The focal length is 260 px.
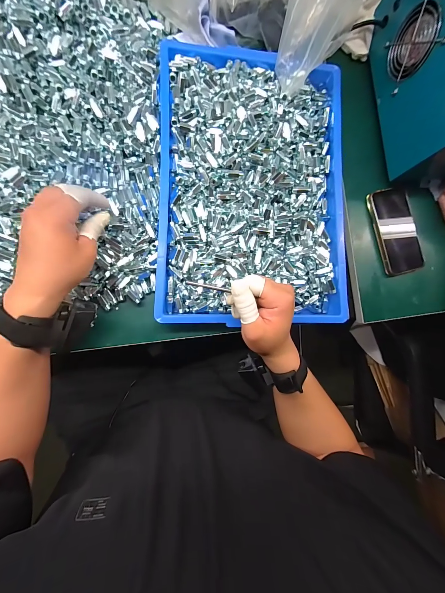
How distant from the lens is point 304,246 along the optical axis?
1.353 feet

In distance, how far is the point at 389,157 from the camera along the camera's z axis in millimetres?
455

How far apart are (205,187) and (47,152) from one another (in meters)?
0.229

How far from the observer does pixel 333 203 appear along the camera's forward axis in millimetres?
418

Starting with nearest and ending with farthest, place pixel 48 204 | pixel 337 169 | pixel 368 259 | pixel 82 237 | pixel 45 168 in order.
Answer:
pixel 48 204
pixel 82 237
pixel 45 168
pixel 337 169
pixel 368 259

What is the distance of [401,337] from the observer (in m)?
0.606

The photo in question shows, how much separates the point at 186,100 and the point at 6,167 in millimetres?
272

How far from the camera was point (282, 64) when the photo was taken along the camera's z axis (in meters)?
0.408

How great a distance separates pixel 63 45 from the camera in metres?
0.386

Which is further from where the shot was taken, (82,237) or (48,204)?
(82,237)

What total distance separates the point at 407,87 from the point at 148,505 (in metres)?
0.646

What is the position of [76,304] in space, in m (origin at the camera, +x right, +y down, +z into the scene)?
(-0.180, 0.010, 0.314)

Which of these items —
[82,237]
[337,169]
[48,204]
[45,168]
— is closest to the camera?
[48,204]

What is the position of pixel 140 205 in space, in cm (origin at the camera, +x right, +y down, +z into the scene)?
(-12.4, -13.8, 38.8)

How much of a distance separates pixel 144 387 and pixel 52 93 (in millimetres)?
515

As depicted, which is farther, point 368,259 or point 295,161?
point 368,259

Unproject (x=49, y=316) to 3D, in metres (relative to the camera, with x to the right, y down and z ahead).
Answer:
(-0.191, 0.022, 0.281)

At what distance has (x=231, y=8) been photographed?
38.7 centimetres

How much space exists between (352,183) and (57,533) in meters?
0.580

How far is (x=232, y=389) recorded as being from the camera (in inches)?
19.75

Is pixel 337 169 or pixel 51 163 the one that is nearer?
pixel 51 163

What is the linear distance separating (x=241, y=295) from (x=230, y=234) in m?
0.138

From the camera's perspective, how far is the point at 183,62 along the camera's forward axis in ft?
1.267
